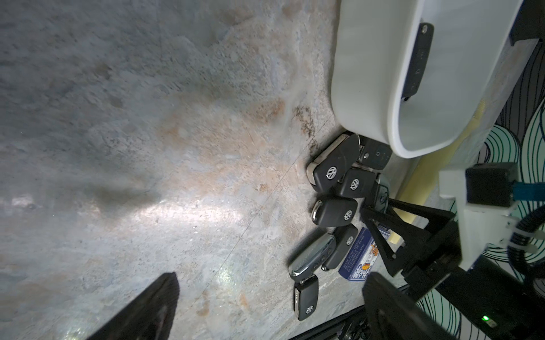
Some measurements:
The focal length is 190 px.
Which side edge, right or left, could the glossy black car key at (358, 180) reach with the shorter sideways trip? -> right
The glossy black car key at (358, 180) lands on which side, left or right, if the image is flipped side-to-side? -> left
